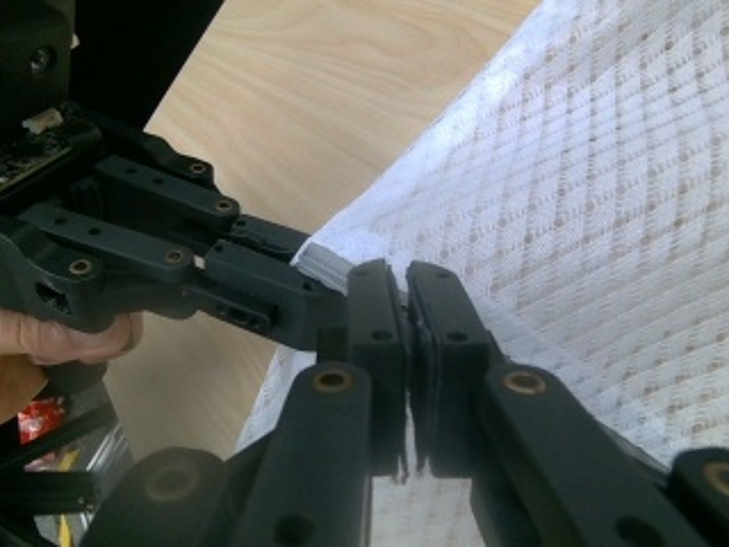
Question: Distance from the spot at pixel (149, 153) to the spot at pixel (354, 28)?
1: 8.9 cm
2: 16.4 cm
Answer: 2: 16.4 cm

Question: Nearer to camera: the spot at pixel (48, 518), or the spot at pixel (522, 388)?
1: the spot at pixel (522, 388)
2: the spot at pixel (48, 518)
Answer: 1: the spot at pixel (522, 388)

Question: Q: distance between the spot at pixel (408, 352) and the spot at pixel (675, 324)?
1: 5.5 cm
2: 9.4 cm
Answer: 2: 9.4 cm

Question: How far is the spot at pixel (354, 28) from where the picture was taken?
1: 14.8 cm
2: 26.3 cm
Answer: 2: 26.3 cm

